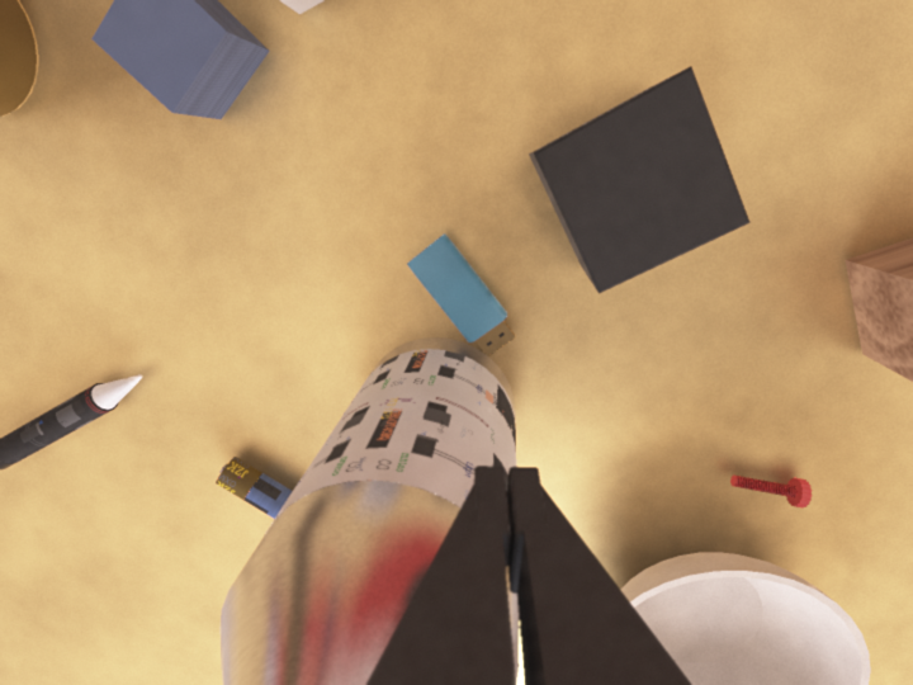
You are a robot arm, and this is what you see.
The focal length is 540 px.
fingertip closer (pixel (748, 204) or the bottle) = The bottle.
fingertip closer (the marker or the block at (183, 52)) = The block.
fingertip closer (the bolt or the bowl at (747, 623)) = The bolt.
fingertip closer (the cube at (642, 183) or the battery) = The cube.
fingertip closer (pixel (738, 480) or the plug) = The plug.
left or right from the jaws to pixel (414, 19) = Left.
